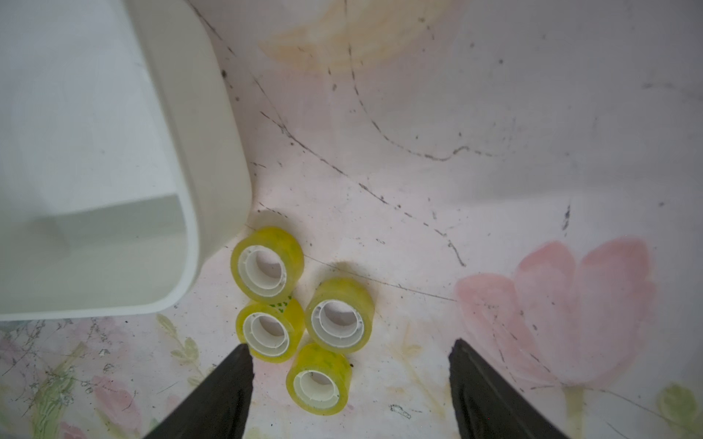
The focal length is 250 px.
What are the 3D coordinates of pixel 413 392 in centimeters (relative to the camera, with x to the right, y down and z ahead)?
(4.8, 12.4, 19.2)

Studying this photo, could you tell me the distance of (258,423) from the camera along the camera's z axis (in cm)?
23.9

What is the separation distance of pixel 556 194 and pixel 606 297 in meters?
0.067

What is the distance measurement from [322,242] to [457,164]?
0.095m

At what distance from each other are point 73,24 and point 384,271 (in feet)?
0.815

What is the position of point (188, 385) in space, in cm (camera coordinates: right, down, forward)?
(-16.1, 15.2, 24.3)

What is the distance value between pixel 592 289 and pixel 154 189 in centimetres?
29.1

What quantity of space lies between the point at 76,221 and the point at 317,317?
21.6 cm

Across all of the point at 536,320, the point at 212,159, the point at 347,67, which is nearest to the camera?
the point at 212,159

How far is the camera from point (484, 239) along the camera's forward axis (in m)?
0.148

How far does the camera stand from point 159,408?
0.264 m

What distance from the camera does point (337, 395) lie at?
185 millimetres

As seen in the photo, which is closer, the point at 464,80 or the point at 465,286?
the point at 464,80

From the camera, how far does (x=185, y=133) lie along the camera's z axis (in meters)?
0.098

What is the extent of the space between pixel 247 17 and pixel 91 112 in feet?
0.437

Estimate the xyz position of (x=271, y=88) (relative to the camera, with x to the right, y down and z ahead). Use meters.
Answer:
(-0.047, -0.072, 0.144)

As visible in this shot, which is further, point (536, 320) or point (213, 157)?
point (536, 320)

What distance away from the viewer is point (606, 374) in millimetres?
159

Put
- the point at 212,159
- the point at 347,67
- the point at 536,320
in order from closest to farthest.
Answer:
the point at 212,159, the point at 347,67, the point at 536,320

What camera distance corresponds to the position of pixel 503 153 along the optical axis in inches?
5.21

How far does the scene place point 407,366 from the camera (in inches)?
7.33

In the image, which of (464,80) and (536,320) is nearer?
(464,80)

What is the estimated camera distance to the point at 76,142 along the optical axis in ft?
0.586
